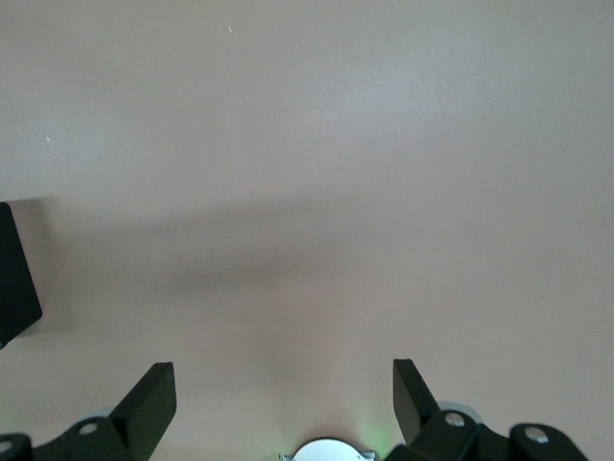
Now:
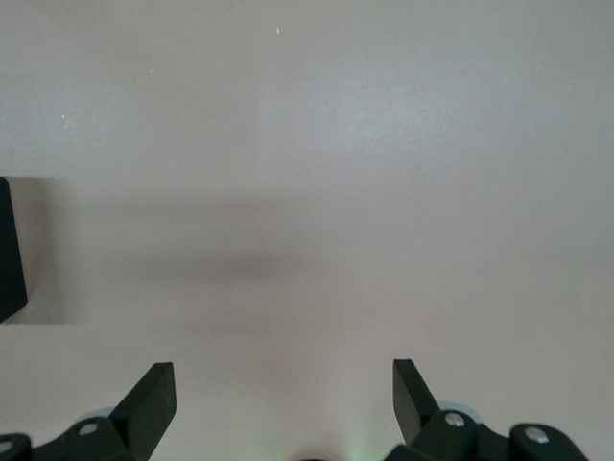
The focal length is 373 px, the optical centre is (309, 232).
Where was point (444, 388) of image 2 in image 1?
[443, 357]
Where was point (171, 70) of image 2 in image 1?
[138, 82]
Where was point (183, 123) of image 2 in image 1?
[156, 130]
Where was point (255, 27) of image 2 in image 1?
[209, 28]
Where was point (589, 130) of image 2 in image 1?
[556, 80]
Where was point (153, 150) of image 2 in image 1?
[133, 159]
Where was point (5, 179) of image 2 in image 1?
[6, 203]
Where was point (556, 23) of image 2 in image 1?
out of view
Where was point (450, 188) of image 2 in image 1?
[421, 158]
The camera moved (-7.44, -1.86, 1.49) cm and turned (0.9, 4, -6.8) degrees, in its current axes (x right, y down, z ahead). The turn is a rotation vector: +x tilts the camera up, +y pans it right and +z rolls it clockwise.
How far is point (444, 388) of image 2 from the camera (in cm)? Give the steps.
In image 1: (443, 357)
Lens distortion: small
Without the rotation = (443, 357) rotated by (-0.9, -4, 6.8) degrees = (399, 374)
Parallax in x = 399 - 444 = -45 px
Pixels from centre = 399 - 309 = 90 px
Depth = (focal length × move right - pixels from centre × move ahead) / parallax = (373 × (-7.44) - 90 × 1.49) / (-45) = (-2775.12 - 134.1) / (-45) = -2909.22 / (-45) = 64.6 cm
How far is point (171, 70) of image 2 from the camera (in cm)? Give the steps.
In image 1: (138, 82)
Lens distortion: small
Without the rotation = (138, 82) rotated by (-0.9, -4, 6.8) degrees = (126, 63)
Parallax in x = 126 - 171 = -45 px
Pixels from centre = 126 - 309 = -183 px
Depth = (focal length × move right - pixels from centre × move ahead) / parallax = (373 × (-7.44) - (-183) × 1.49) / (-45) = (-2775.12 - (-272.67)) / (-45) = -2502.45 / (-45) = 55.6 cm
